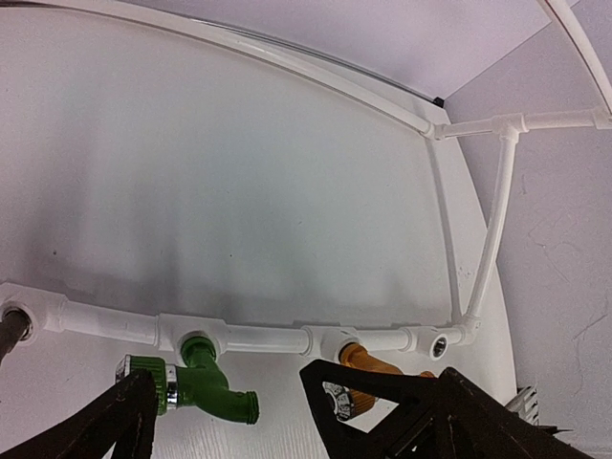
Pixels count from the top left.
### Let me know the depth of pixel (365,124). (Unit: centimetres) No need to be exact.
54 cm from the camera.

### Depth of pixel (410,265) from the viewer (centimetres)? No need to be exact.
It's 47 cm away.

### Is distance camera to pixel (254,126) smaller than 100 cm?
yep

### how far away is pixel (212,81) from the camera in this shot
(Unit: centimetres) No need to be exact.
It's about 41 cm away.

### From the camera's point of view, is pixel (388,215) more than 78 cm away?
nope

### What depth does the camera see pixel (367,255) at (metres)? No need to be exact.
Pixel (367,255) sits about 0.44 m away.

